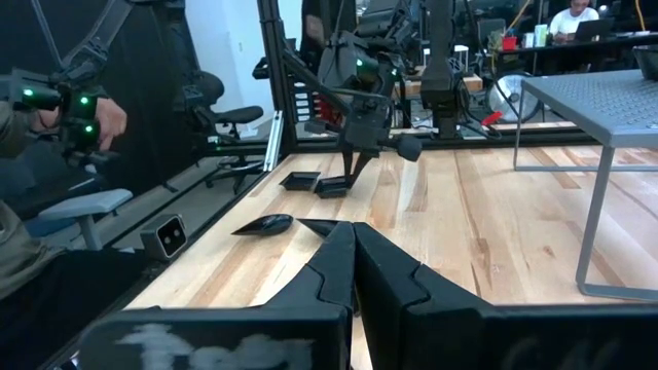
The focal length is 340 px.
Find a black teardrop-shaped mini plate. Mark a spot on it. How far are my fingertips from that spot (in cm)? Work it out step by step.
Where the fingertips would meet: pixel (360, 243), depth ≈ 10.9 cm
Black teardrop-shaped mini plate: pixel (270, 225), depth ≈ 47.0 cm
Ahead = object depth - fingertip depth = 47.0 - 10.9 = 36.1 cm
Right of the fingertips ≈ -9.1 cm
Down from the fingertips ≈ 3.7 cm
Total distance = √(ahead² + right² + down²) = √(36.1² + (-9.1)² + 3.7²) = 37.4 cm
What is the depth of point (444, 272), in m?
0.351
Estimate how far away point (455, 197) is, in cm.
50.8
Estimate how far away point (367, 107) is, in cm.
48.4
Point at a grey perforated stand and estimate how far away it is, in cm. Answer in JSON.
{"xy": [604, 101], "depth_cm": 33.1}
